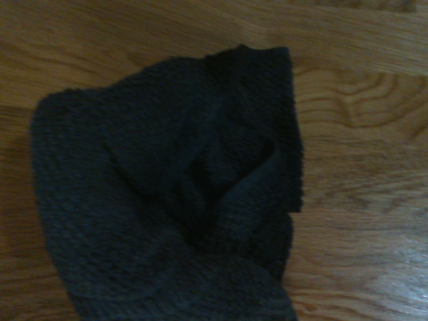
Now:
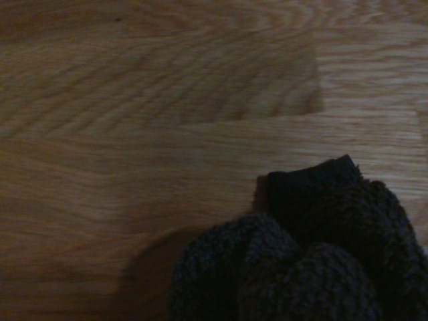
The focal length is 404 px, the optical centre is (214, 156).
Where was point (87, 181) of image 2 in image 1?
[261, 32]
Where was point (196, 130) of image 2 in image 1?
[337, 12]
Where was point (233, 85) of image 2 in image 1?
out of view
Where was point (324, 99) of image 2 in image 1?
out of view
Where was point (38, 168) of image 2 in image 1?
[231, 18]
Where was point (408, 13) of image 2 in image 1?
out of view
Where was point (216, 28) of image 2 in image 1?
out of view
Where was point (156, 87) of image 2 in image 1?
out of view
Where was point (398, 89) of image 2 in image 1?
out of view
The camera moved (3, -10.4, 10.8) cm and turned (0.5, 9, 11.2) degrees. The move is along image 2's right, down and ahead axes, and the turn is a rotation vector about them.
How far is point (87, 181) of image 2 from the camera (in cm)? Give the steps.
Same point in image 1: (261, 32)
Lens distortion: small
Without the rotation = (261, 32) rotated by (-0.5, -9, -11.2) degrees = (173, 35)
Parallax in y = 35 − 181 = -146 px
Pixels from centre = 35 − 156 = -121 px
Depth = (focal length × move down − pixels from centre × move ahead) ÷ parallax = (404 × (-10.4) − (-121) × 10.8) ÷ (-146) = (-4201.6 − (-1306.8)) ÷ (-146) = -2894.8 ÷ (-146) = 19.8 cm
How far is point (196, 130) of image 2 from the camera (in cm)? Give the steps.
Same point in image 1: (337, 12)
Lens distortion: small
Without the rotation = (337, 12) rotated by (-0.5, -9, -11.2) degrees = (242, 6)
Parallax in y = 6 − 130 = -124 px
Pixels from centre = 6 − 156 = -150 px
Depth = (focal length × move down − pixels from centre × move ahead) ÷ parallax = (404 × (-10.4) − (-150) × 10.8) ÷ (-124) = (-4201.6 − (-1620)) ÷ (-124) = -2581.6 ÷ (-124) = 20.8 cm
